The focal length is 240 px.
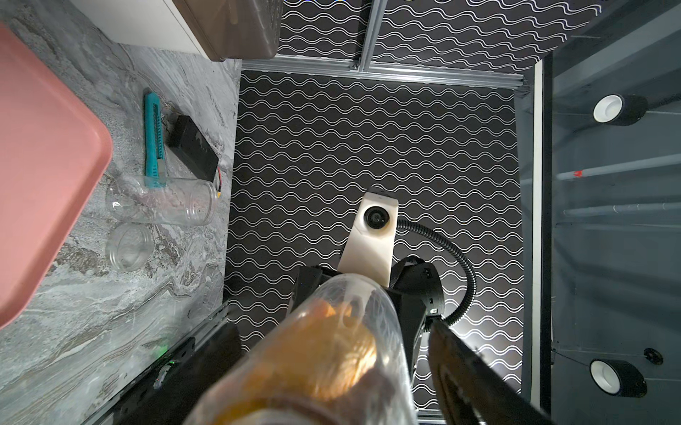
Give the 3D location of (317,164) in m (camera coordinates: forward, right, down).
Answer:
(0.785, -0.057, -0.113)

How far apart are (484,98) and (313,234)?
0.737 m

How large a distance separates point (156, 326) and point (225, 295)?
32.0cm

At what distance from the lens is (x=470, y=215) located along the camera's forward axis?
772 mm

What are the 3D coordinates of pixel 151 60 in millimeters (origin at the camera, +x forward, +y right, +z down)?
(380, -293, -211)

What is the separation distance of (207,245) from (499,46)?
97.0 centimetres

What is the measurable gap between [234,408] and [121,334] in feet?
1.460

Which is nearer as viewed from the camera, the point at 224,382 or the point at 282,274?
the point at 224,382

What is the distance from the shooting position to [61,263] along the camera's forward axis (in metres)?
0.267

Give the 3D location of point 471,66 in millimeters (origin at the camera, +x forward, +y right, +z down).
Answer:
(781, 449, -416)

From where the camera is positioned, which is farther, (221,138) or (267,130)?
(267,130)

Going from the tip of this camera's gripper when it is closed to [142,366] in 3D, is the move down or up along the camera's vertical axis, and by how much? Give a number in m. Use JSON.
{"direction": "down", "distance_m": 0.212}

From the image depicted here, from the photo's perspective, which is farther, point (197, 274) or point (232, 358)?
point (197, 274)

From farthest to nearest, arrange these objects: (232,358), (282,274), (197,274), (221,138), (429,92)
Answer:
(429,92), (282,274), (221,138), (197,274), (232,358)

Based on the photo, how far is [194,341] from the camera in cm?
54.6

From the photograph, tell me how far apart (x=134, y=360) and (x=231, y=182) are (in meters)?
0.445

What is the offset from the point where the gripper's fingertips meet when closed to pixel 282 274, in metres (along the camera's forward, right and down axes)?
(0.663, -0.168, 0.168)

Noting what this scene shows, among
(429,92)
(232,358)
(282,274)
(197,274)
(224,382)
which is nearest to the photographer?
(224,382)

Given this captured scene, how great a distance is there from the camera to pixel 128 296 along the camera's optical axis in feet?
1.199

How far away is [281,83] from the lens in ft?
2.627

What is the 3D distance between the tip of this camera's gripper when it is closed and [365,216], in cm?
13.6

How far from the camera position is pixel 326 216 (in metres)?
0.774

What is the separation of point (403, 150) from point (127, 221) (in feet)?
2.365

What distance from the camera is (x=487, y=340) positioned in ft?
2.414

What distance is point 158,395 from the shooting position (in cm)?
6.0

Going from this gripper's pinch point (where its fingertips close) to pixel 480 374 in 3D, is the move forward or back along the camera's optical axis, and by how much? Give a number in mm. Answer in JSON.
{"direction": "back", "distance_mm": 30}

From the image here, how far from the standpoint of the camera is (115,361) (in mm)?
350
